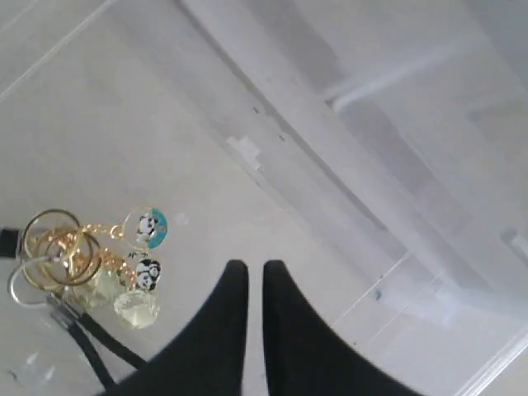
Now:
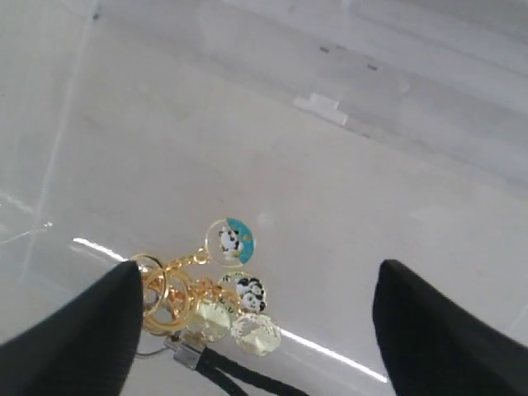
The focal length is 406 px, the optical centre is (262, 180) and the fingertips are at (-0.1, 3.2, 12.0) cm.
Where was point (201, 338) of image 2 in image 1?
[83, 302]
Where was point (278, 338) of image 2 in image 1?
[154, 317]
